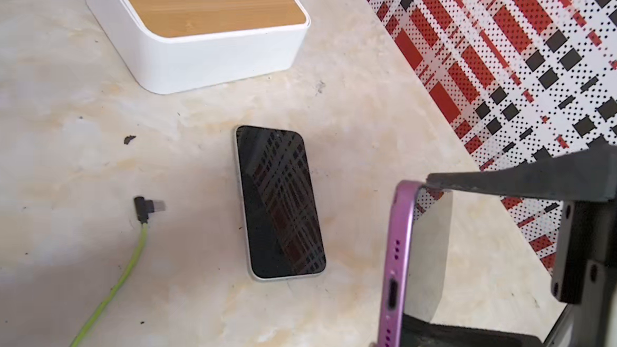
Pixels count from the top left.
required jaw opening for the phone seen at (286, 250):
6.8 cm.
